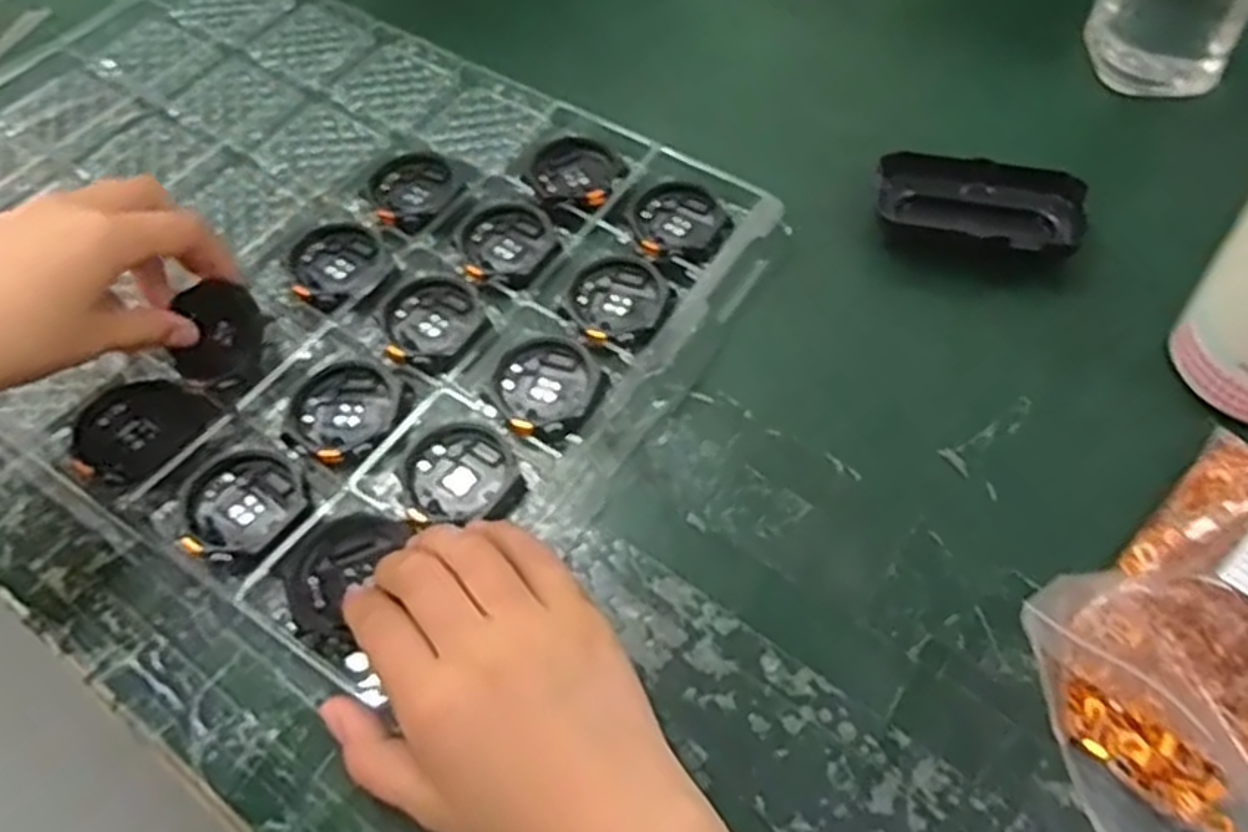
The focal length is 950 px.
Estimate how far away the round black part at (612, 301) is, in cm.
47.3
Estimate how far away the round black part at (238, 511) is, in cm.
40.3
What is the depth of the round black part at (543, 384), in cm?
44.0
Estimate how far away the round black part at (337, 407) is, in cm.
43.3
